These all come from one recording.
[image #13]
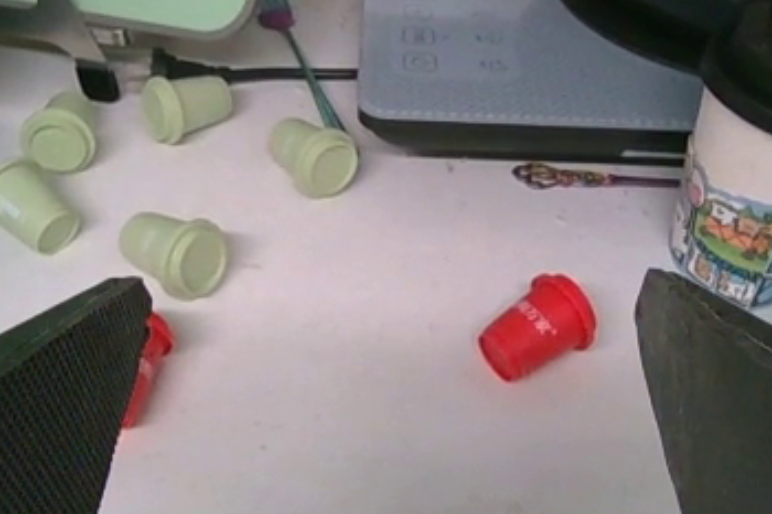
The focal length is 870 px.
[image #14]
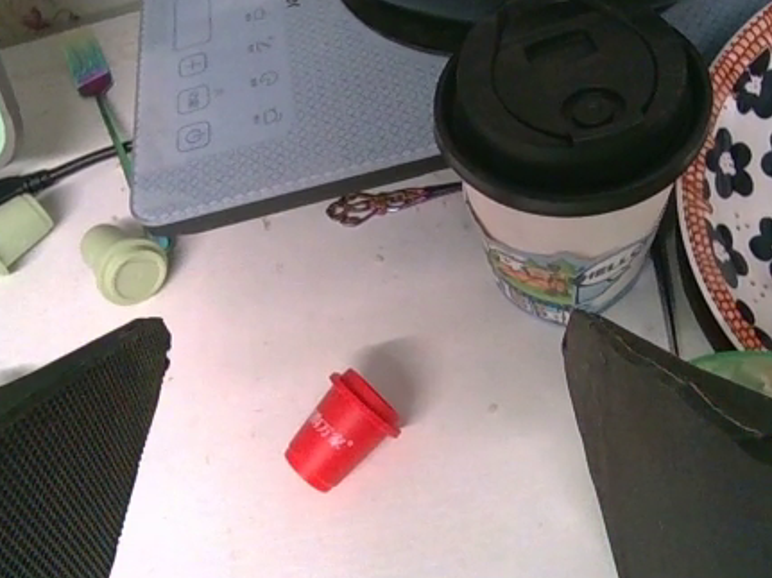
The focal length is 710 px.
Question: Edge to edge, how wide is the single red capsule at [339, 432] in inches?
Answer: 1.1 in

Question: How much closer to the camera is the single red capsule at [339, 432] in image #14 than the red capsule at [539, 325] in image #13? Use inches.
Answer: 3.2 in

